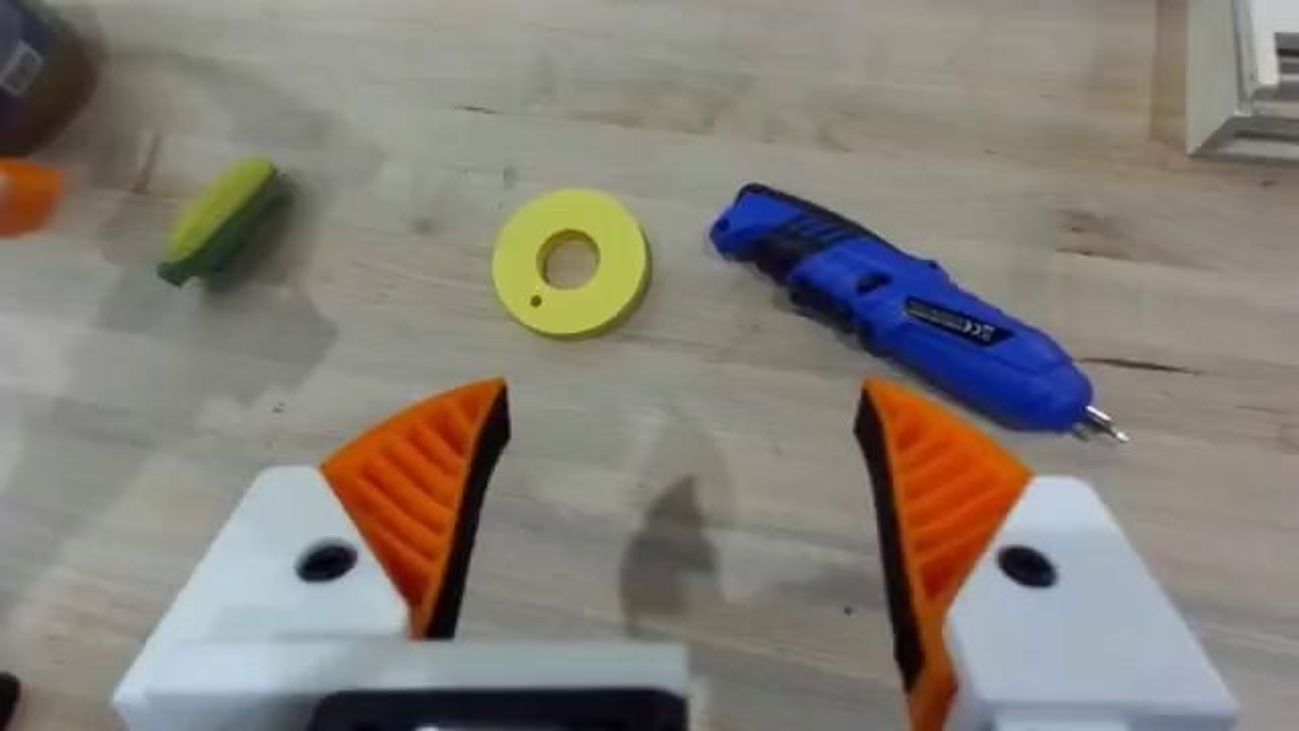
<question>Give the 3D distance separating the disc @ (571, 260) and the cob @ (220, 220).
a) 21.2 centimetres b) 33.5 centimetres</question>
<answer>a</answer>
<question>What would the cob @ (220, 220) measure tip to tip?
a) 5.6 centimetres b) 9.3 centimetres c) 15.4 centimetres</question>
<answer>b</answer>
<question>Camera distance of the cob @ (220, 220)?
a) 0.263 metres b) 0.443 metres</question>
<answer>b</answer>
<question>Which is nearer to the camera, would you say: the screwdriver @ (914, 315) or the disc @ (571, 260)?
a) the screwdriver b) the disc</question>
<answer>a</answer>
